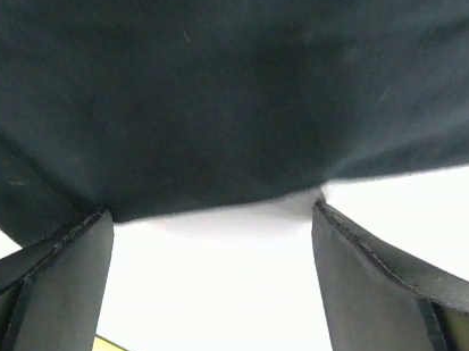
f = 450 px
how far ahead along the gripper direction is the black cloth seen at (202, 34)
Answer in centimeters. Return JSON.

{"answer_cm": 1.2}

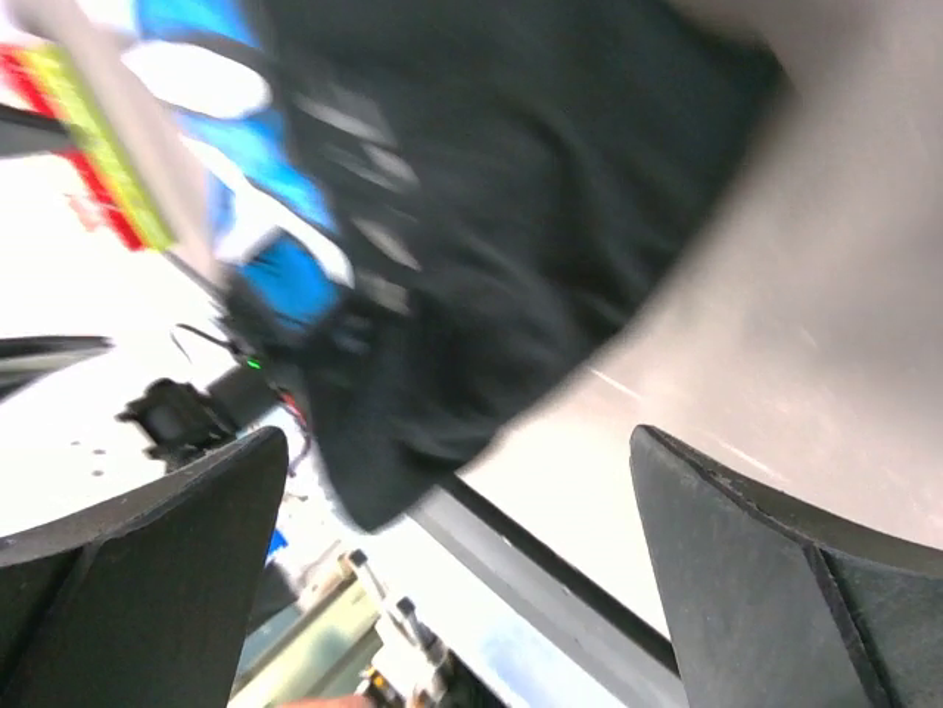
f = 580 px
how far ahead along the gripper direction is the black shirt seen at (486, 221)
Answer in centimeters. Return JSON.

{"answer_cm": 6.0}

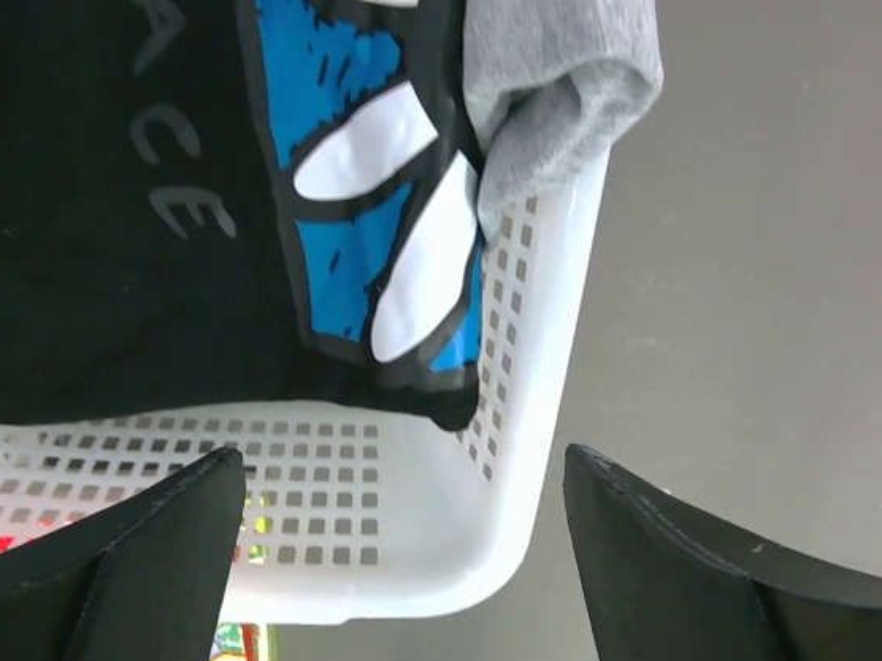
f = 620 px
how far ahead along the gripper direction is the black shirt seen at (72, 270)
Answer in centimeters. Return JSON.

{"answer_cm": 9.9}

